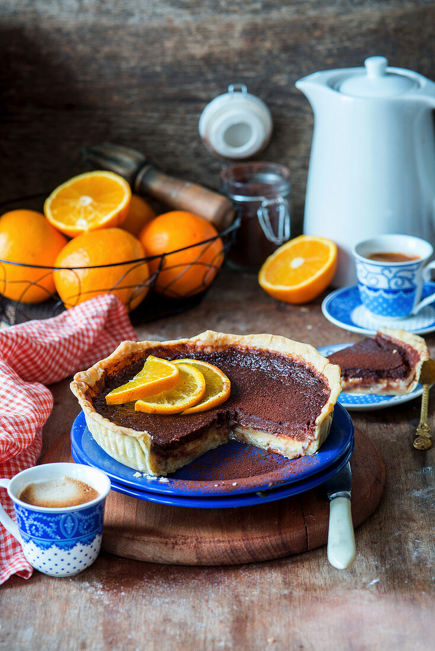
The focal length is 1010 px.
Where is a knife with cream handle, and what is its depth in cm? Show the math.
Location: (340, 519)
Edge pixels: (340, 470), (340, 569)
Span in pixels = 569 - 470 = 99 px
Real span ≈ 7.7 cm
Depth = focal length × real span / span in pixels = 1010 × 7.7 / 99 = 78.6 cm
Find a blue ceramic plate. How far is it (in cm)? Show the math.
Location: (221, 464)
Edge pixels: (83, 461), (349, 447)
Span in pixels = √((349 - 83)² + (461 - 447)²) = 266 px
Real span ≈ 22.1 cm
Depth = focal length × real span / span in pixels = 1010 × 22.1 / 266 = 83.9 cm
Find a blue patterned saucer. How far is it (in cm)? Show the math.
Location: (368, 398)
Edge pixels: (317, 349), (402, 403)
Span in pixels = √((402 - 317)² + (403 - 349)²) = 101 px
Real span ≈ 9.8 cm
Depth = focal length × real span / span in pixels = 1010 × 9.8 / 101 = 98.0 cm
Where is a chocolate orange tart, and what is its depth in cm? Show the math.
Location: (249, 412)
Edge pixels: (85, 412), (339, 389)
Span in pixels = √((339 - 85)² + (412 - 389)²) = 255 px
Real span ≈ 22.4 cm
Depth = focal length × real span / span in pixels = 1010 × 22.4 / 255 = 88.7 cm
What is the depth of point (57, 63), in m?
1.341
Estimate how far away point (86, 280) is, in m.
1.123
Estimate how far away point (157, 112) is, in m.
1.368
